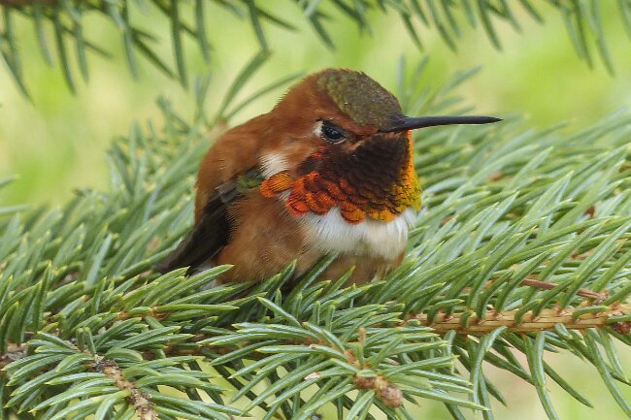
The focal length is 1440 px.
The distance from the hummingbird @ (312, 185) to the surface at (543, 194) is thirty-five millimetres.
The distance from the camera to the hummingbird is two hundred sixteen millimetres.
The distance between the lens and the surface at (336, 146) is two hundred seventeen millimetres.
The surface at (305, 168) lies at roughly two hundred seventeen millimetres from the camera.
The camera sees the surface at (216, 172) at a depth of two hundred twenty-six millimetres.
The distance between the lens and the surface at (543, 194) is two hundred six millimetres.
